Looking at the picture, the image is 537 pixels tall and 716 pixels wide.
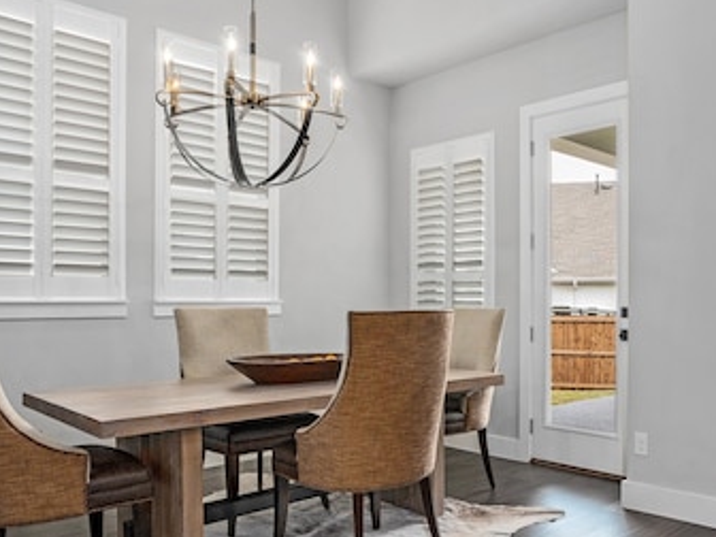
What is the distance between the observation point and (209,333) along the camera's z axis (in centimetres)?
394

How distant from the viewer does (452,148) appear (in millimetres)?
5212

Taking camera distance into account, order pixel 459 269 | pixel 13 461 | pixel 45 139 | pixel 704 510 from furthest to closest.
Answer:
1. pixel 459 269
2. pixel 45 139
3. pixel 704 510
4. pixel 13 461

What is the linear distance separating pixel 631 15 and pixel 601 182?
1029mm

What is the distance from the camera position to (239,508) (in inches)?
119

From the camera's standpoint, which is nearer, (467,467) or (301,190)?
(467,467)

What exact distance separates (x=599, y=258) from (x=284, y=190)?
2295mm

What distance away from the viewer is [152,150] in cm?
459

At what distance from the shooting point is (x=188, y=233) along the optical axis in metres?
4.73

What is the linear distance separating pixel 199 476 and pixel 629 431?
221 cm

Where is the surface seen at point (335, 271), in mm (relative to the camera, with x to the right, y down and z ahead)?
(-145, 34, 5436)

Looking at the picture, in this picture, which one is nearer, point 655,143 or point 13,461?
point 13,461

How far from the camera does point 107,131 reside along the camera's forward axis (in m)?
4.43

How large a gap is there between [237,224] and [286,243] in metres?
0.40

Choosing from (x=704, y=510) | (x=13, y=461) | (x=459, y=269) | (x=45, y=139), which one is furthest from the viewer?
(x=459, y=269)

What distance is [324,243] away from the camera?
5.39 metres

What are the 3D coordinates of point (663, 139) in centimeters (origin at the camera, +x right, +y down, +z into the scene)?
(158, -67, 343)

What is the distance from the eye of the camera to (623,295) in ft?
13.1

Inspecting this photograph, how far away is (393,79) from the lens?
5652 mm

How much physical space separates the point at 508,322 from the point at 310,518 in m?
2.03

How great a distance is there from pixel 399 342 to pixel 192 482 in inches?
36.2

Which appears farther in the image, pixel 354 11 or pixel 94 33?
pixel 354 11

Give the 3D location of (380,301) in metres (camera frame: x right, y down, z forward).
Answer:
(0.20, 0.28, 5.70)
